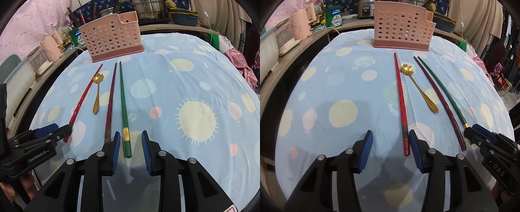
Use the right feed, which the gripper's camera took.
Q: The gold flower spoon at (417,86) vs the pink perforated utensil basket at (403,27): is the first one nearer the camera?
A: yes
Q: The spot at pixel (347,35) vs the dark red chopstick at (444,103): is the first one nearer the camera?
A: no
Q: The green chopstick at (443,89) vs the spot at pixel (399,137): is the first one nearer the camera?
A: no
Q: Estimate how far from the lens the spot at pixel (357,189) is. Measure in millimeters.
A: 83 millimeters
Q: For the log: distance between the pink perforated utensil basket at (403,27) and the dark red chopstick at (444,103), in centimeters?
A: 22.4 centimeters
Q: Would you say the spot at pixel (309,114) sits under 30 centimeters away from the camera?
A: yes
